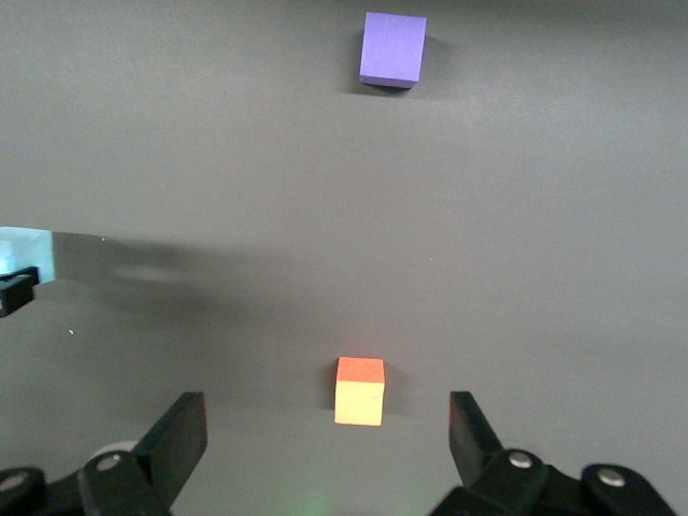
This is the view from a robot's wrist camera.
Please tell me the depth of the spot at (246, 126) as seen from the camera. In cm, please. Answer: 49.3cm
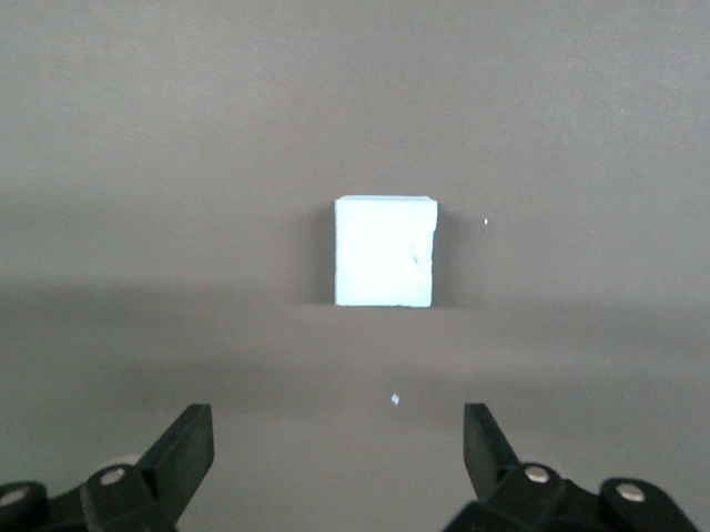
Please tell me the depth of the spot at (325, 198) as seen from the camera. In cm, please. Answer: 29.7cm
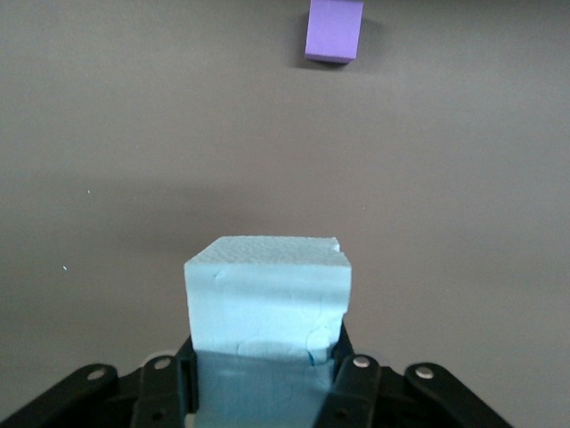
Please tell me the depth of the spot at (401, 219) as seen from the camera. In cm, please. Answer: 52.3cm
